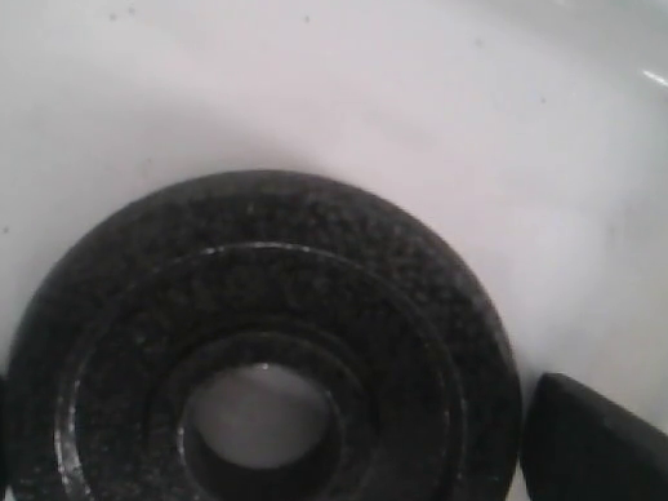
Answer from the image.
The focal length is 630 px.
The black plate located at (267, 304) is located 0.030 m from the end effector's fingertips.
